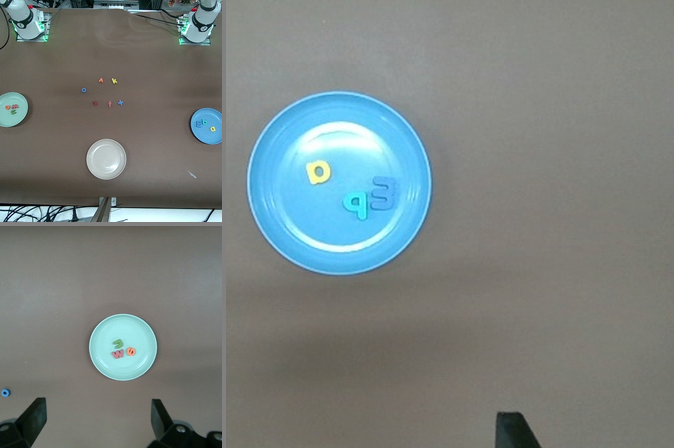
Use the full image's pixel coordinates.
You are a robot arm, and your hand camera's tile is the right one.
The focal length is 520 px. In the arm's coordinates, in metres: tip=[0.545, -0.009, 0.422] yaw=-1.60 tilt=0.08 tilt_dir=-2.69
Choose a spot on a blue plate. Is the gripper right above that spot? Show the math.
Blue plate: pixel (314, 235)
Where the gripper would land: (355, 225)
Error right in the image ≈ -0.047 m
Error up in the image ≈ -0.010 m
Image right, in the arm's axes = (cos(yaw), sin(yaw)) = (cos(-1.60), sin(-1.60)) = (-0.029, -1.000)
Image up, in the arm's axes = (-sin(yaw), cos(yaw)) = (1.000, -0.029)
Move = error right · image right + error up · image up = -0.047 · (-0.029, -1.000) + (-0.010) · (1.000, -0.029) = (-0.009, 0.047) m
Target = tip + move = (0.545, -0.009) + (-0.009, 0.047) = (0.536, 0.038) m
Length of the move = √((-0.009)² + 0.047²) = 0.048 m
Lined up (within 0.02 m)? 0.048 ≥ 0.02, so no
